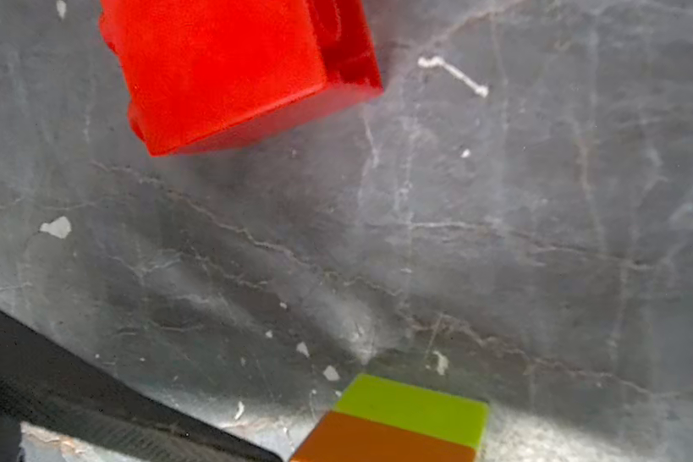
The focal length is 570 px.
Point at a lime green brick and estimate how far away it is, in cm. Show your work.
Pixel: (450, 418)
Endpoints: (346, 389), (484, 427)
Size in the image = √((484 − 346)² + (427 − 389)²) = 143 px
Real size ≈ 3.1 cm
Distance = focal length × real size / size in the image = 570 × 3.1 / 143 = 12.4 cm
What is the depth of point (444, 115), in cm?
11.6
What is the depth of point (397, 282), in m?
0.13
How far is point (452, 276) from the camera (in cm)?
12.4
